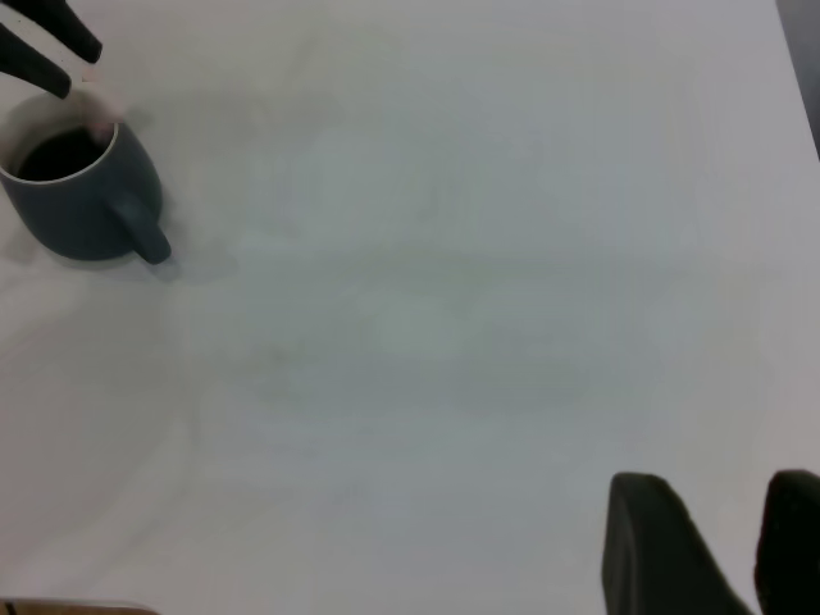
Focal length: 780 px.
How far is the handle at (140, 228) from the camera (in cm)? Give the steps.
Real size ≈ 5.5 cm
Edge pixels: (119, 193), (161, 261)
Size in pixels = √((161 − 119)² + (261 − 193)²) = 80 px
Distance from the camera = focal length × real size ÷ size in pixels = 780 × 5.5 ÷ 80 = 53.6 cm
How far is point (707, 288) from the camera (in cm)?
54.8
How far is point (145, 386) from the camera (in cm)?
50.9
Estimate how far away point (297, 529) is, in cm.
46.3
